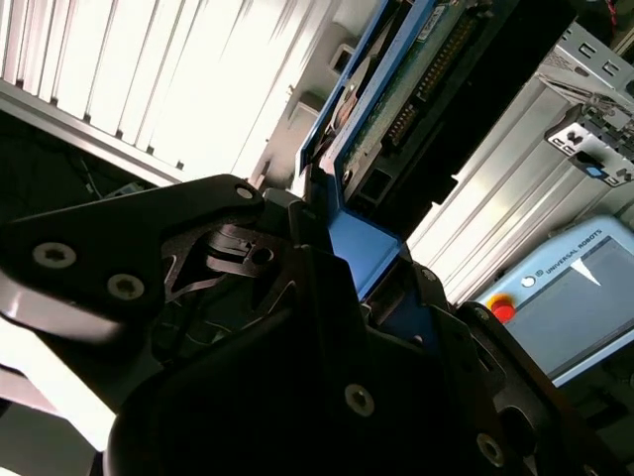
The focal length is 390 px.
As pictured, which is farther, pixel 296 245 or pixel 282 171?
pixel 282 171

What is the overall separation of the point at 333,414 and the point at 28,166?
1700 millimetres

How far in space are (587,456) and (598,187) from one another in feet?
1.670

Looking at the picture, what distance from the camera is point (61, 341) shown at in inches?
2.55

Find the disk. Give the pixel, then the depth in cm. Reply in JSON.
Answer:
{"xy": [416, 89], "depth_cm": 12.0}

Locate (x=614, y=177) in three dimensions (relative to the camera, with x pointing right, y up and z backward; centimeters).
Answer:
(26.7, 5.2, -34.6)

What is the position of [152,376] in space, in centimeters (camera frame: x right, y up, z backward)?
(-2.7, -2.3, -6.4)

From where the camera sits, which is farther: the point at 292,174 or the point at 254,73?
the point at 292,174

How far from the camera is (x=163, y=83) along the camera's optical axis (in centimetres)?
44.4

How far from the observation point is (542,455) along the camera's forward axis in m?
0.089

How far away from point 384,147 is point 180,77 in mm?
390

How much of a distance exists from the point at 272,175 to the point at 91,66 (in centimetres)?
23.6

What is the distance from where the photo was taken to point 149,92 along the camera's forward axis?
0.450m

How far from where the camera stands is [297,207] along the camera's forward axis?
0.386 feet

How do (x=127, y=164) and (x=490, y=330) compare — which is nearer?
(x=490, y=330)

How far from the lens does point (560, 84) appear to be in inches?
14.54

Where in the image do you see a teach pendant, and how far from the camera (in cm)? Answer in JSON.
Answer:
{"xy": [570, 288], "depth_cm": 52.2}

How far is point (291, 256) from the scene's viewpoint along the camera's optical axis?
100mm

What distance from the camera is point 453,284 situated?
57.0 centimetres
